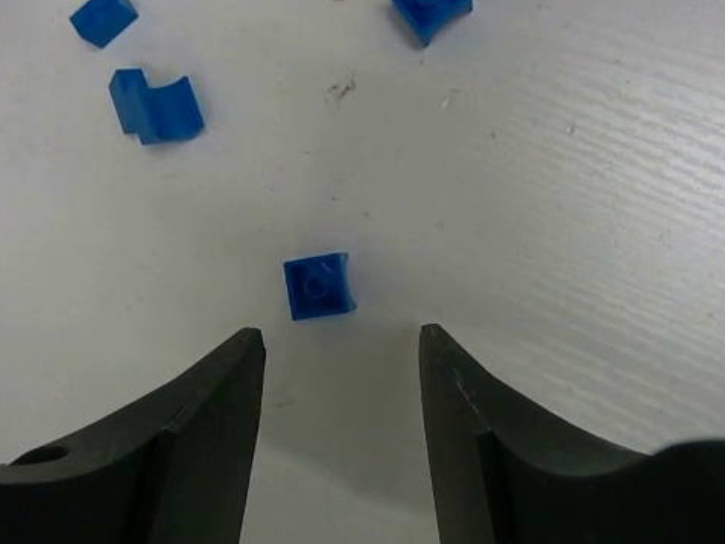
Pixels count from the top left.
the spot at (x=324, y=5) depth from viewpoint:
16 cm
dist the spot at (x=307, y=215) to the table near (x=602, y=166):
8 cm
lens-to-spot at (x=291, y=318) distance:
16 cm
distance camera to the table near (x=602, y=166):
15 cm
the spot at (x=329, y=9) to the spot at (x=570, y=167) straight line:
8 cm
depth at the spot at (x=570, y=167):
15 cm
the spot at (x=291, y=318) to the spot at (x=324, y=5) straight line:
9 cm
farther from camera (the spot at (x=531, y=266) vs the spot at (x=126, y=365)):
The spot at (x=126, y=365)
